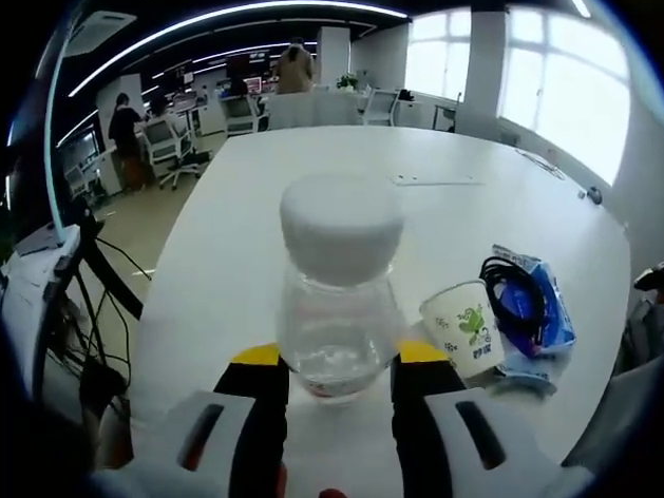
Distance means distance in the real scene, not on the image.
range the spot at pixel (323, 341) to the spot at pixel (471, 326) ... 13.6 cm
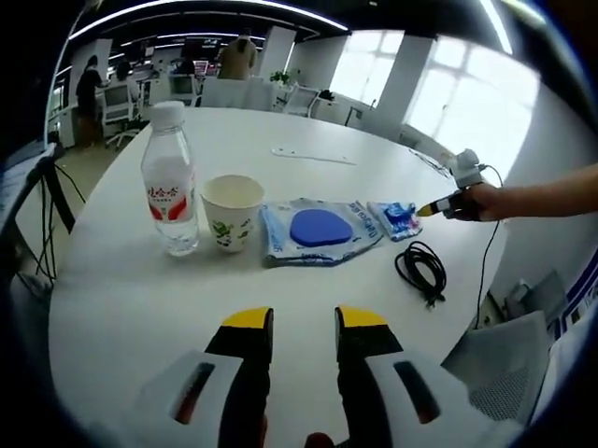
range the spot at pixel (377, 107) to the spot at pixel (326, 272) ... 349.7 cm
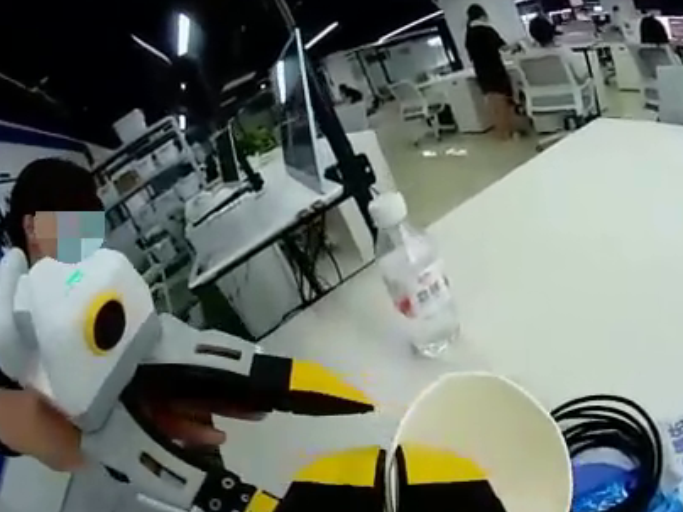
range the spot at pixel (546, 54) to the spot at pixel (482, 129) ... 178.0 cm
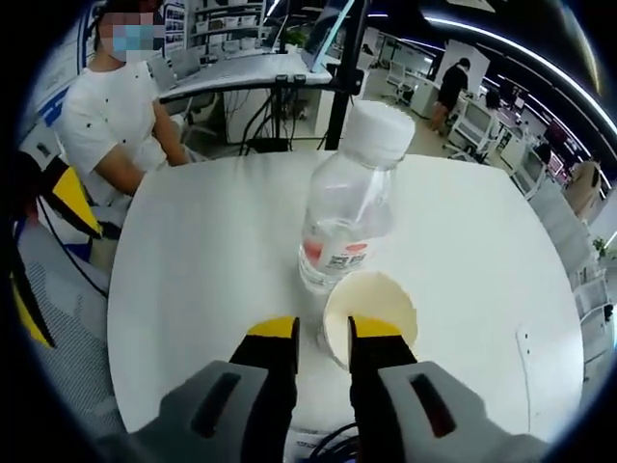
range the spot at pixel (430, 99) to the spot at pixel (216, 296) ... 416.9 cm
